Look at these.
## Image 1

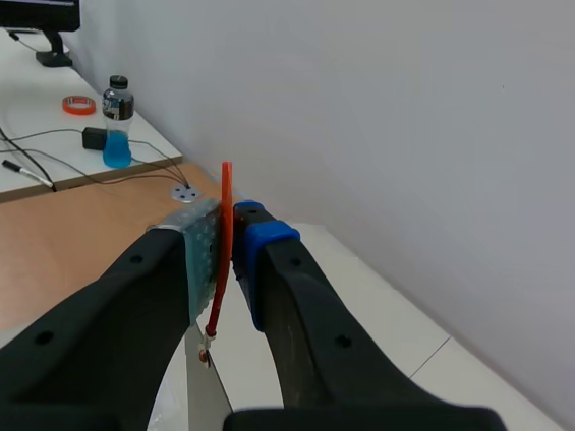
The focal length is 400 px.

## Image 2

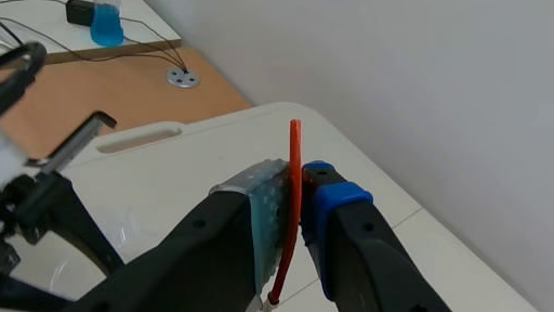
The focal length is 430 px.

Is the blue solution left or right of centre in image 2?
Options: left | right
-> left
